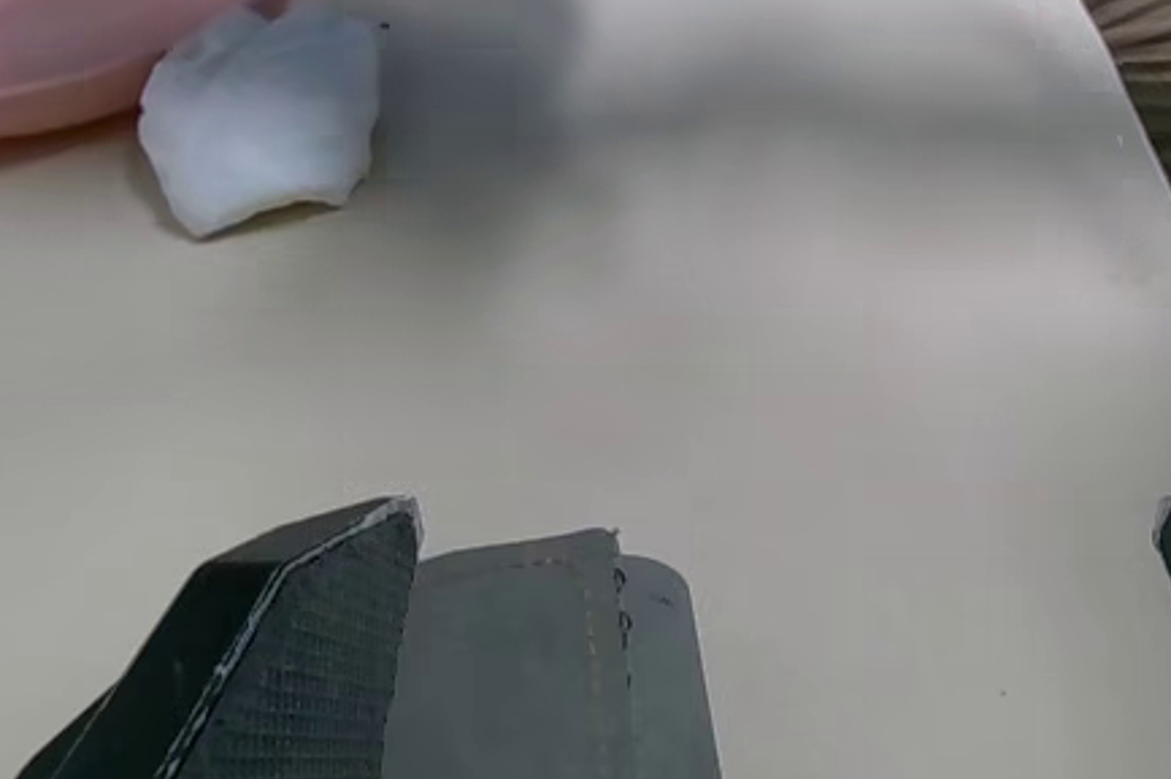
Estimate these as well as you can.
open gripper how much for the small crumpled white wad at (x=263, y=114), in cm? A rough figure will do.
7cm.

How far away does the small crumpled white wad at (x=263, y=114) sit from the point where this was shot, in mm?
307mm.

